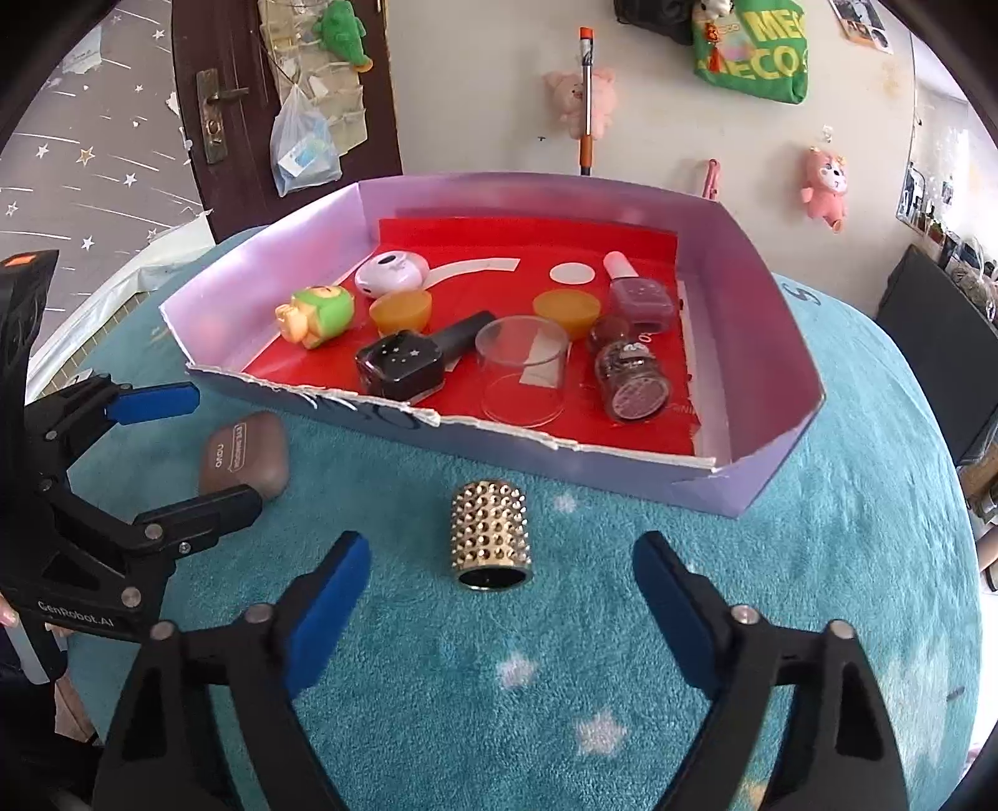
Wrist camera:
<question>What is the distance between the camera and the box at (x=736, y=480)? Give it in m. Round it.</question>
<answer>0.11m</answer>
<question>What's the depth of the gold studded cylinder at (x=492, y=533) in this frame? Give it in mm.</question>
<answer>114mm</answer>
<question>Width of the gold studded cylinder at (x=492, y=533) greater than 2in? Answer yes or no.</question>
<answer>No</answer>
